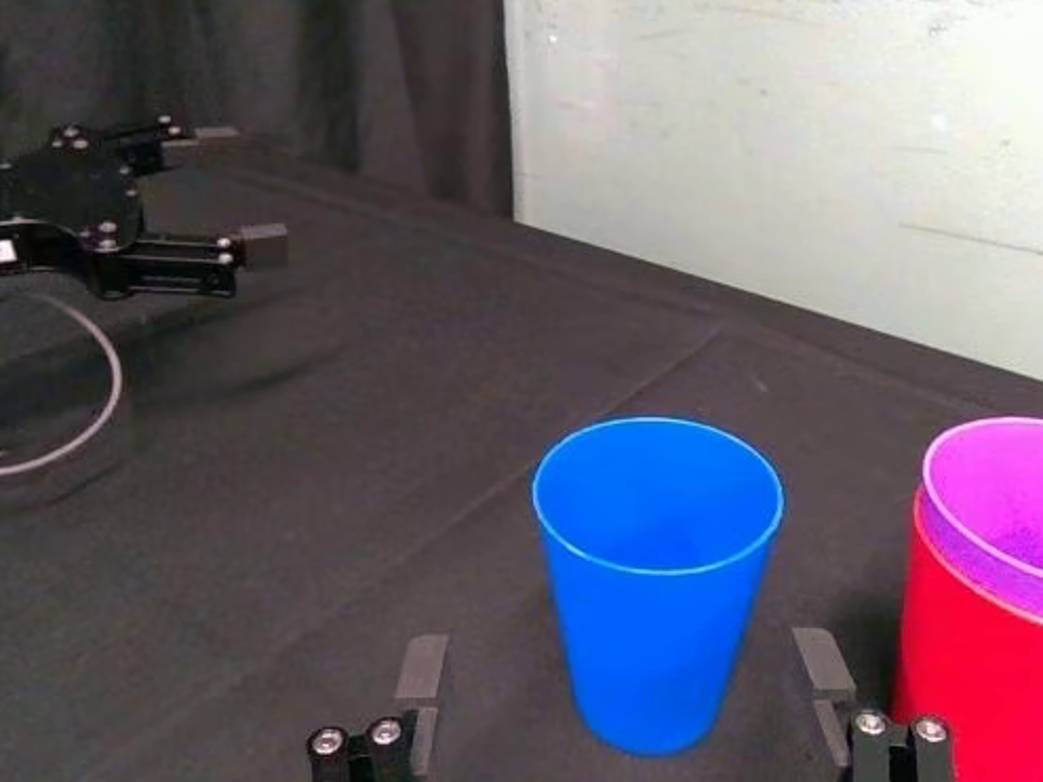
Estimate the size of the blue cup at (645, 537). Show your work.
True span ≈ 9.2 cm
Edges: (586, 721), (683, 420)
Span in pixels = √((683 - 586)² + (721 - 420)²) = 316 px
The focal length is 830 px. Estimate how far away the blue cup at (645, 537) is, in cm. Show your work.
Depth = focal length · true span / span in pixels = 830 · 9.2 / 316 = 24.2 cm
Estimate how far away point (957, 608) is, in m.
0.190
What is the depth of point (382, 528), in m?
0.326
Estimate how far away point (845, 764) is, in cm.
14.8
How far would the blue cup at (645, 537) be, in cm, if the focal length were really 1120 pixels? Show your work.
Depth = focal length · true span / span in pixels = 1120 · 9.2 / 316 = 32.6 cm
